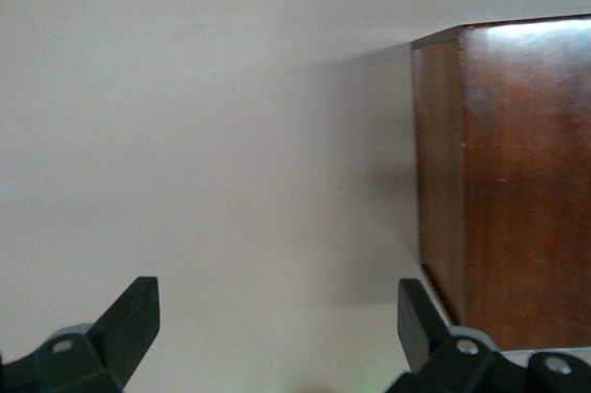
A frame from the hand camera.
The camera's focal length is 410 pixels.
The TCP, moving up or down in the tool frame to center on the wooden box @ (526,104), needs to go 8.2 cm up.
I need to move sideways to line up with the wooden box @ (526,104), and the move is 22.2 cm right.
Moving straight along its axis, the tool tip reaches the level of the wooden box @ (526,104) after 23.0 cm.
